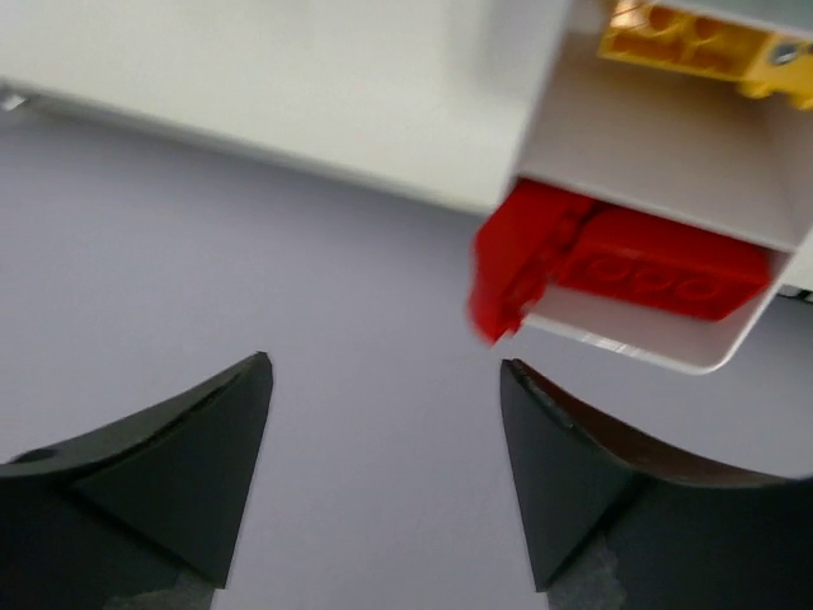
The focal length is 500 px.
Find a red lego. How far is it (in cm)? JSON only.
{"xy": [637, 257], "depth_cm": 17.0}
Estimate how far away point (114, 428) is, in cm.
9.1
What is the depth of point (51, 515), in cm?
5.9
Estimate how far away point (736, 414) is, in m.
0.30
